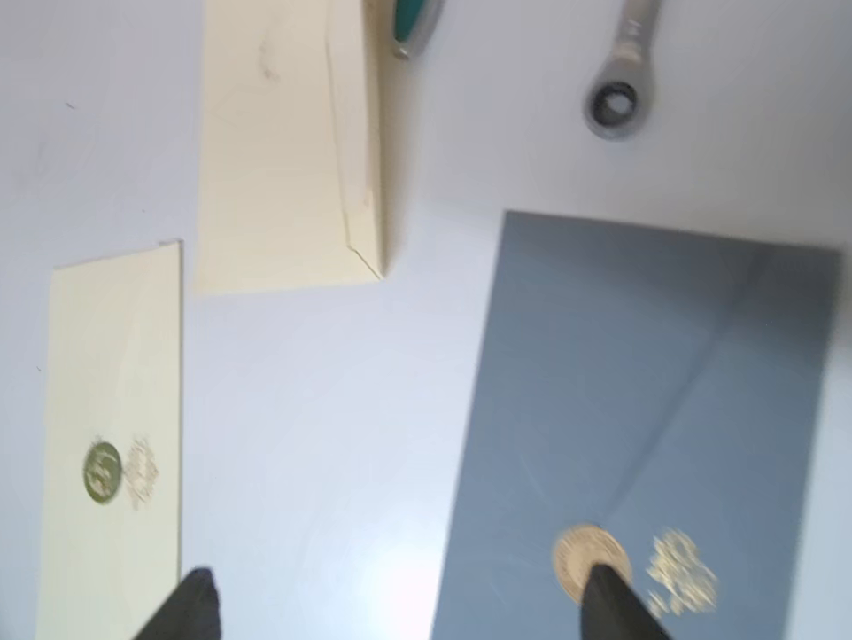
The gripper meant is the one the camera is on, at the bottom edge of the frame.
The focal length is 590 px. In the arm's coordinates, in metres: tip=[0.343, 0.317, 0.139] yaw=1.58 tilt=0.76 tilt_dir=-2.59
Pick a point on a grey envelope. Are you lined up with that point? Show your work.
Grey envelope: pixel (647, 389)
Going straight down, the gripper lands at: (563, 480)
Error right in the picture ≈ 0.030 m
Error up in the picture ≈ 0.031 m
Picture right, in the arm's axes = (cos(yaw), sin(yaw)) = (cos(1.58), sin(1.58)) = (-0.009, 1.000)
Picture up, in the arm's axes = (-sin(yaw), cos(yaw)) = (-1.000, -0.009)
Move = error right * picture right + error up * picture up = 0.030 * (-0.009, 1.000) + 0.031 * (-1.000, -0.009) = (-0.031, 0.030) m
Target = tip + move = (0.343, 0.317) + (-0.031, 0.030) = (0.312, 0.347) m
Distance to move = sqrt((-0.031)^2 + 0.030^2) = 0.043 m
Lined up (within 0.02 m)? 0.043 >= 0.02, so no
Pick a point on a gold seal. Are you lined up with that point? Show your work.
Gold seal: pixel (577, 540)
Going straight down, the gripper lands at: (563, 480)
Error right in the picture ≈ 0.004 m
Error up in the picture ≈ -0.019 m
Picture right, in the arm's axes = (cos(yaw), sin(yaw)) = (cos(1.58), sin(1.58)) = (-0.009, 1.000)
Picture up, in the arm's axes = (-sin(yaw), cos(yaw)) = (-1.000, -0.009)
Move = error right * picture right + error up * picture up = 0.004 * (-0.009, 1.000) + (-0.019) * (-1.000, -0.009) = (0.019, 0.004) m
Target = tip + move = (0.343, 0.317) + (0.019, 0.004) = (0.362, 0.321) m
Distance to move = sqrt(0.019^2 + 0.004^2) = 0.019 m
Lined up (within 0.02 m)? 0.019 < 0.02, so yes
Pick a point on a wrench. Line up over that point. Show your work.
Wrench: pixel (618, 101)
Going straight down, the gripper lands at: (563, 480)
Error right in the picture ≈ 0.026 m
Error up in the picture ≈ 0.129 m
Picture right, in the arm's axes = (cos(yaw), sin(yaw)) = (cos(1.58), sin(1.58)) = (-0.009, 1.000)
Picture up, in the arm's axes = (-sin(yaw), cos(yaw)) = (-1.000, -0.009)
Move = error right * picture right + error up * picture up = 0.026 * (-0.009, 1.000) + 0.129 * (-1.000, -0.009) = (-0.129, 0.025) m
Target = tip + move = (0.343, 0.317) + (-0.129, 0.025) = (0.214, 0.342) m
Distance to move = sqrt((-0.129)^2 + 0.025^2) = 0.131 m
Lined up before the move (within 0.02 m)? 0.131 >= 0.02, so no
